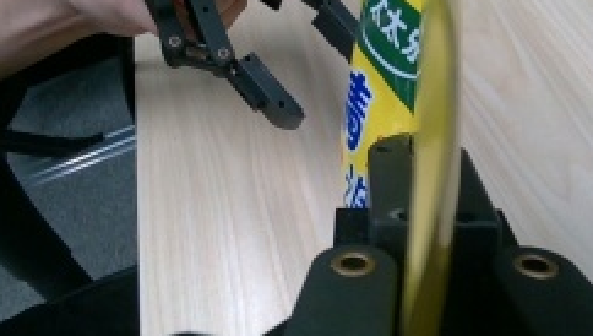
1. I want to know how far the pouch near (398, 1) is from pixel (143, 266). Measure in inches. Round it.
10 inches
2. Which object has the greater depth, pixel (238, 256) or the pouch near (398, 1)?
pixel (238, 256)
3. Which is nearest the camera out of pixel (143, 266) and pixel (113, 101)?
pixel (143, 266)
4. what is distance of pixel (160, 226) to the camera
Measure in inches. Round it.
13 inches
5. So how far is pixel (317, 148) from pixel (113, 101)? Measure in inches. Round it.
50 inches
6. Estimate the distance from the camera to pixel (165, 302). Measure in inches. Round it.
12 inches
7. Could you tell me how far apart pixel (287, 258) and pixel (165, 302) really are? Measure in inches. Round it.
3 inches
